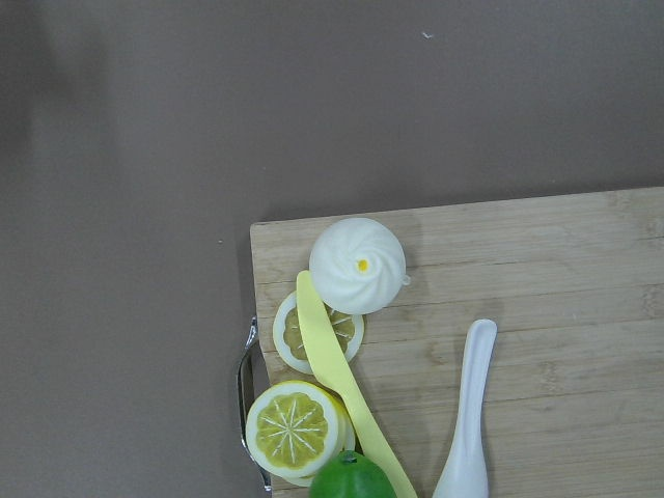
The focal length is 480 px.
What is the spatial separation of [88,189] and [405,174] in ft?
0.72

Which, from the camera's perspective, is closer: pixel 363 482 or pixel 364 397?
pixel 363 482

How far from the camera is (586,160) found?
33.4 centimetres

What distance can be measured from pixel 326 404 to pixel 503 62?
25.9cm

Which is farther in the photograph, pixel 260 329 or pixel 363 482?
pixel 260 329

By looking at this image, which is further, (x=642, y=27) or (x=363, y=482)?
(x=642, y=27)

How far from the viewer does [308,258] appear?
1.038ft

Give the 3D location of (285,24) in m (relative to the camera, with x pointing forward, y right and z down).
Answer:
(0.336, -0.032, -0.158)

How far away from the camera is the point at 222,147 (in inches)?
13.14

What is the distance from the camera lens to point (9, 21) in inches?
13.22

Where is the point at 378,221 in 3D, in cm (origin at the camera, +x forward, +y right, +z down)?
(31.8, 3.0, -2.0)

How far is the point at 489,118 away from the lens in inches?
13.16

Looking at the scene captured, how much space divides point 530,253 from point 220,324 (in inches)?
8.40

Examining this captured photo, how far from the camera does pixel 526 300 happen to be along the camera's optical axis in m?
0.32

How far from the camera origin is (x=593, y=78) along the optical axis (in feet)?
1.10

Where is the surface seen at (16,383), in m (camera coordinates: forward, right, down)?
(0.330, -0.217, 0.090)

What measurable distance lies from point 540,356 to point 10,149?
0.39 m

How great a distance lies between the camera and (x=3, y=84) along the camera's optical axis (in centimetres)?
33.5

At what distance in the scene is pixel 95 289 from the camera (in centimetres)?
33.1

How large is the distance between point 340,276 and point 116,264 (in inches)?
6.36

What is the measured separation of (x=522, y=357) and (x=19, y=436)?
0.34 meters
